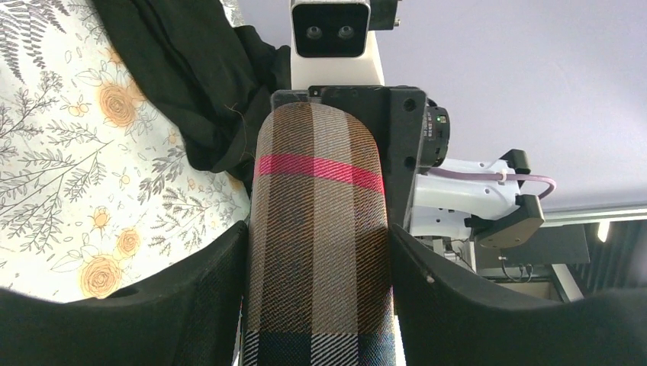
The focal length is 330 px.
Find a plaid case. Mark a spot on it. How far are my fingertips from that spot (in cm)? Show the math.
Where the fingertips would meet: at (320, 227), depth ≈ 14.9 cm
Plaid case: at (317, 304), depth ≈ 11.5 cm
Ahead = object depth − fingertip depth = 11.5 − 14.9 = -3.4 cm
Right of the fingertips ≈ 0.0 cm
Down from the fingertips ≈ 2.3 cm
Straight-line distance = √(ahead² + right² + down²) = √((-3.4)² + 0.0² + 2.3²) = 4.1 cm
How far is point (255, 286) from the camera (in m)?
0.120
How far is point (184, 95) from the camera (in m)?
0.417
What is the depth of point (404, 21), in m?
0.622
